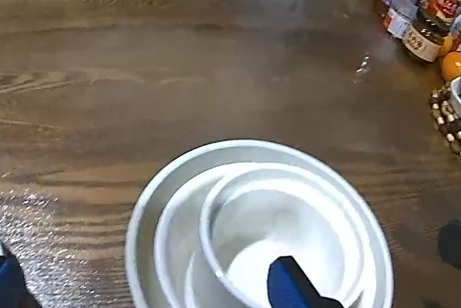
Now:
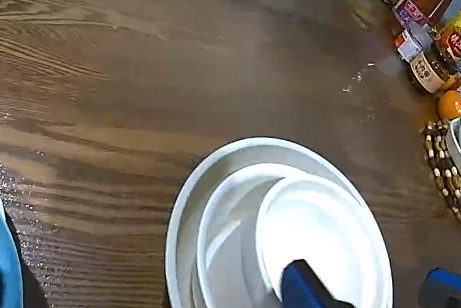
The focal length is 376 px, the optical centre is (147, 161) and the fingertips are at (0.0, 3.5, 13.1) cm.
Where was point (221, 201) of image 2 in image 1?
[177, 206]
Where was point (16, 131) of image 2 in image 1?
[15, 185]
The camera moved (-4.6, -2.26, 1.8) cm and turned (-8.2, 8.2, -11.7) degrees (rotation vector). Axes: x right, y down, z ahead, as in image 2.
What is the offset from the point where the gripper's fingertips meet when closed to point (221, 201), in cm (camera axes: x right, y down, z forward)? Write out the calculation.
In image 1: (177, 206)
Lens distortion: small
Corrected for the turn = (177, 206) rotated by (8.2, -8.2, 11.7) degrees = (119, 152)
Parallax in x = 119 − 221 = -102 px
Pixels from centre = 119 − 147 = -28 px
Depth = (focal length × move right − pixels from centre × move ahead) ÷ parallax = (376 × (-4.6) − (-28) × 1.8) ÷ (-102) = (-1729.6 − (-50.4)) ÷ (-102) = -1679.2 ÷ (-102) = 16.5 cm
Right of the camera = (x − centre x) × depth ÷ focal length = (221 − 147) × 16.5 ÷ 376 = 3.2 cm
Down from the camera = (y − centre y) × depth ÷ focal length = (201 − 161) × 16.5 ÷ 376 = 1.8 cm
Offset = (right, down, depth) − fingertips = (3.2, 1.8, 16.5) − (0.0, 3.5, 13.1) = (3.2, -1.7, 3.4) cm
Would the fingertips close on that exact spot? no
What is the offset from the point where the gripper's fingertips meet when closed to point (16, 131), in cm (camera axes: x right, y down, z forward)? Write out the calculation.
In image 1: (15, 185)
Lens distortion: small
Corrected for the turn = (15, 185) rotated by (8.2, -8.2, 11.7) degrees = (-47, 96)
Parallax in x = -47 − 16 = -63 px
Pixels from centre = -47 − 147 = -194 px
Depth = (focal length × move right − pixels from centre × move ahead) ÷ parallax = (376 × (-4.6) − (-194) × 1.8) ÷ (-63) = (-1729.6 − (-349.2)) ÷ (-63) = -1380.4 ÷ (-63) = 21.9 cm
Right of the camera ≈ -8.0 cm
Down from the camera ≈ -1.8 cm
Offset = (right, down, depth) − fingertips = (-8.0, -1.8, 21.9) − (0.0, 3.5, 13.1) = (-8.0, -5.3, 8.8) cm
Would the fingertips close on that exact spot? no
